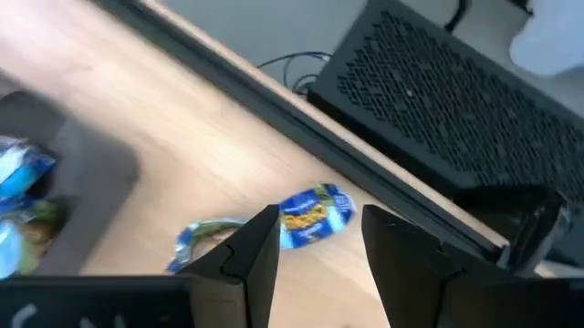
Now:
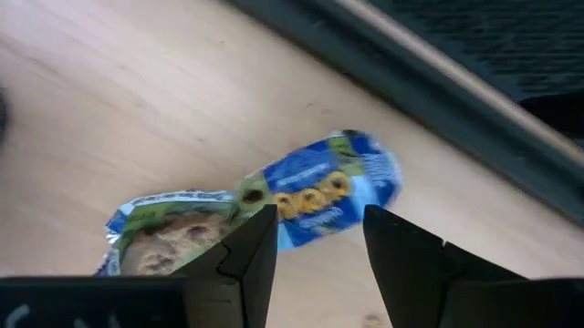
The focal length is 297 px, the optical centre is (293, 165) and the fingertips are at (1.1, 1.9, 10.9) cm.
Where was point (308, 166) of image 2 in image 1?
[303, 202]
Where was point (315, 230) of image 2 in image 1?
[307, 237]
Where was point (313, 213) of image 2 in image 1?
[306, 227]
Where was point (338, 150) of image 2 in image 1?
[319, 194]
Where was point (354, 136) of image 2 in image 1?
[328, 186]
